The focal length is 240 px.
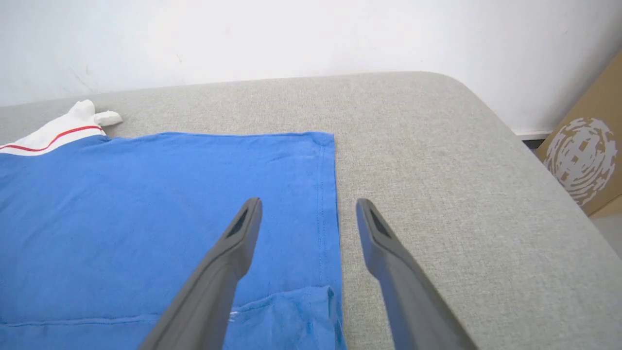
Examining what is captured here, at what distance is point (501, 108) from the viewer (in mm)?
652

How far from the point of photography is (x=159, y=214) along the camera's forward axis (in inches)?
8.91

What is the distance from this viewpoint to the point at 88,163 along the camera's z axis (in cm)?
26.9

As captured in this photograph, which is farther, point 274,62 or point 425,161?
point 274,62

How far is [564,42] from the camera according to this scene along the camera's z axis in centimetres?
51.9

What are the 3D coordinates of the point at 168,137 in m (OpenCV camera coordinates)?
(-0.175, -0.068, 0.292)

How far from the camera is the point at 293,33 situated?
19.78 inches

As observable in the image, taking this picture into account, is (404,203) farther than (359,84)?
No

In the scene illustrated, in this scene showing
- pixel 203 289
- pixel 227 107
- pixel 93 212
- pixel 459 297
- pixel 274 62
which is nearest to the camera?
pixel 203 289

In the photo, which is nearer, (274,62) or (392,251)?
(392,251)

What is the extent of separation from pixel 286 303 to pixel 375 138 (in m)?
0.21

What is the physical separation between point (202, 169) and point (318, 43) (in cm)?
41.9

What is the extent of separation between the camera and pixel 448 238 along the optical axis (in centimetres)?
21.3

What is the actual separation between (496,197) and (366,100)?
0.682 ft

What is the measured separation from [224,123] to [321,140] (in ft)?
0.45

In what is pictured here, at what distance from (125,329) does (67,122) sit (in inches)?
12.22

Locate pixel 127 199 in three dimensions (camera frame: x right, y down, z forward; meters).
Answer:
(-0.184, 0.006, 0.236)

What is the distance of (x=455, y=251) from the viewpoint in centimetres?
20.6

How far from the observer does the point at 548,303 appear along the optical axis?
0.18 metres

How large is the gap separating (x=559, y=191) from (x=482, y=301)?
176mm

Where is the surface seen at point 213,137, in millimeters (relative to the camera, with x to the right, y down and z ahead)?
(-119, -68, 290)

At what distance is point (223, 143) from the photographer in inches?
11.22

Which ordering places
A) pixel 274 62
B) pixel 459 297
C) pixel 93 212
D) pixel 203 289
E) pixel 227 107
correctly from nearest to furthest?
pixel 203 289 < pixel 459 297 < pixel 93 212 < pixel 227 107 < pixel 274 62
